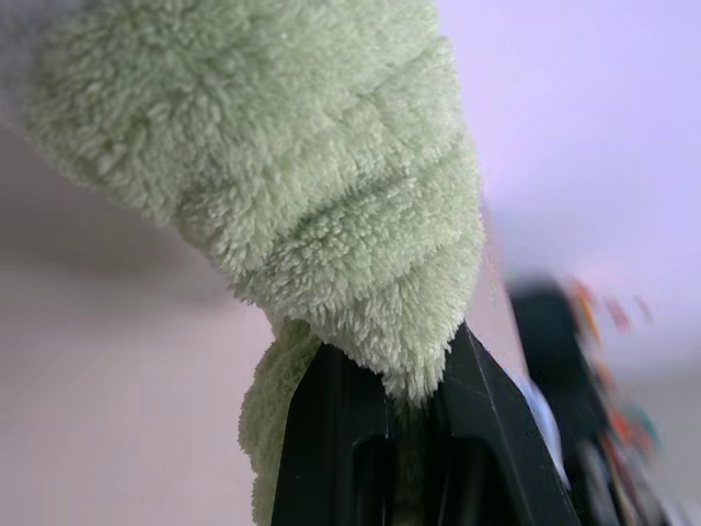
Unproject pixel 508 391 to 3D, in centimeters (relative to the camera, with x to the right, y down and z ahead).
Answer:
(2.4, 1.9, 6.4)

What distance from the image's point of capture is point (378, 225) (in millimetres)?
61

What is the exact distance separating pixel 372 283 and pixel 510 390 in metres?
0.027

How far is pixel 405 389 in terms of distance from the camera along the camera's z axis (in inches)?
2.47

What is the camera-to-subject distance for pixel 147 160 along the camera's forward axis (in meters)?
0.055

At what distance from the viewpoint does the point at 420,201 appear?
0.064 metres

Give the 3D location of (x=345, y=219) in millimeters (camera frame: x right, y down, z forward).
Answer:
(-1, -6, 60)

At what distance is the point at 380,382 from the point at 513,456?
2.0cm

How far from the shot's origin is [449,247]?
0.068 m

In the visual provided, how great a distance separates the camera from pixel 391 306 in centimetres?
6.2

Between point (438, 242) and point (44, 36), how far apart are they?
0.060m

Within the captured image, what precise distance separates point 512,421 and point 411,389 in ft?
0.048

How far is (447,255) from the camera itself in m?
0.067

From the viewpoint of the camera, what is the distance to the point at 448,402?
6.0 cm

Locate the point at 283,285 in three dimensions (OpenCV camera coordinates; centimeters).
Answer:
(-0.9, 0.3, 6.0)

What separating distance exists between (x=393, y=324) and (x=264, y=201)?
0.025 meters

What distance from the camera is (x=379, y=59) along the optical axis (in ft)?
0.202
